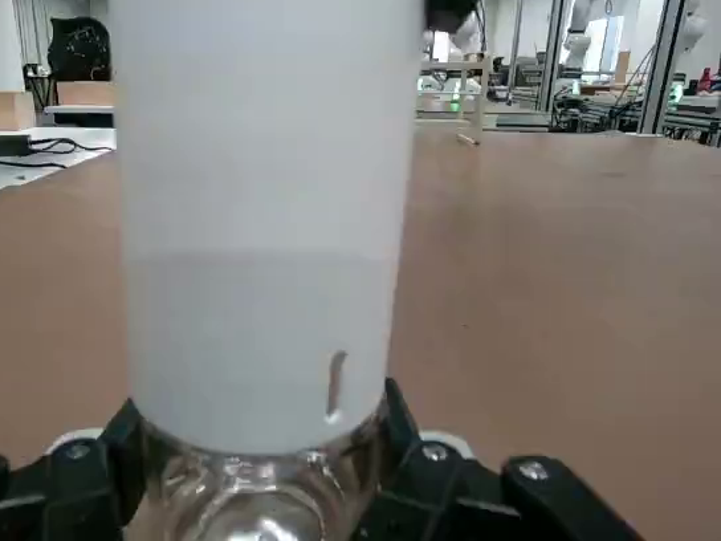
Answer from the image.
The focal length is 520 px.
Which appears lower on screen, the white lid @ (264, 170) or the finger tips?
the finger tips
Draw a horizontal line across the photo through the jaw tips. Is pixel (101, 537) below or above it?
below
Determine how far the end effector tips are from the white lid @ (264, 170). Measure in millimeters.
approx 90 millimeters
